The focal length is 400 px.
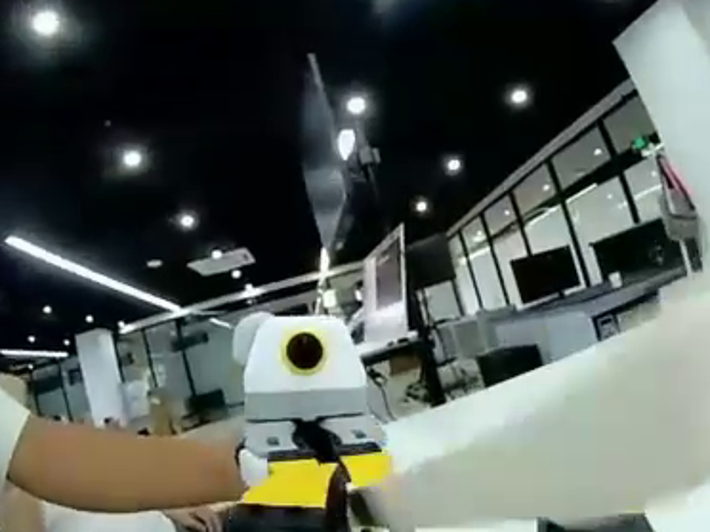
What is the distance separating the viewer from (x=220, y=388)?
502.7 centimetres

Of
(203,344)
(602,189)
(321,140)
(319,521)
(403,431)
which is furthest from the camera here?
(203,344)

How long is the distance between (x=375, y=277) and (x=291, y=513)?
100.1 cm

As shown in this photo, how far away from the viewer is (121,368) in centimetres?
506.1

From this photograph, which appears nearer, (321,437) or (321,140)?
(321,437)

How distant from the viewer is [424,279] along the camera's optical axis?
2.80 meters

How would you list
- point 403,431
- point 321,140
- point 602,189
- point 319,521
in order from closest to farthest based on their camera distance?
1. point 319,521
2. point 403,431
3. point 321,140
4. point 602,189

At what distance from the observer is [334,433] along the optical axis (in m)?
0.21

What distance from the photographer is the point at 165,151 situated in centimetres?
312.1

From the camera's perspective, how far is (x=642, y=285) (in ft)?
6.26

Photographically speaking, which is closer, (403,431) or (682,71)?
(403,431)

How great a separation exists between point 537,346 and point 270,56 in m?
2.69

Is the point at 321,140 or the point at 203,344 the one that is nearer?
the point at 321,140

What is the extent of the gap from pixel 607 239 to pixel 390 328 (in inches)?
121.02

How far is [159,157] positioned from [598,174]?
420.1 centimetres

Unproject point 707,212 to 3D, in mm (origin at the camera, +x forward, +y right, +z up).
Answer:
(1843, 2217, 400)

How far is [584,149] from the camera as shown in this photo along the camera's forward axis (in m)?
3.63

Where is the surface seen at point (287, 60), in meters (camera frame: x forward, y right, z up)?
(2.537, -0.528, 1.427)

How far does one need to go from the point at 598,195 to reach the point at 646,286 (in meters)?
2.05

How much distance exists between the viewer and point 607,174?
3390 millimetres

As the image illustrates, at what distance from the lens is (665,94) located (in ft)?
6.43

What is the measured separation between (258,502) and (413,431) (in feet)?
1.71

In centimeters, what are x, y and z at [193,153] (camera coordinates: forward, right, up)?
(326.3, -144.8, 98.4)
